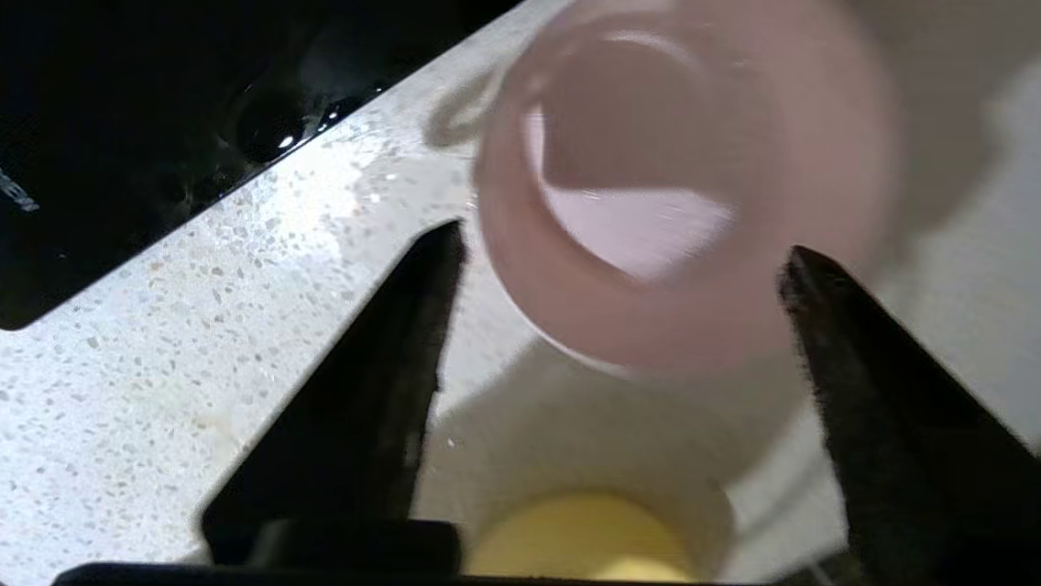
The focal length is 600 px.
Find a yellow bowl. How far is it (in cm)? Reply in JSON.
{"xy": [576, 539], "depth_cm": 25.5}
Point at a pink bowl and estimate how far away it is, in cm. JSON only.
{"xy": [687, 159], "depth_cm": 21.3}
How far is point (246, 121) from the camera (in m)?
0.189
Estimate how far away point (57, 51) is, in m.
0.177
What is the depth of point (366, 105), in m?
0.192
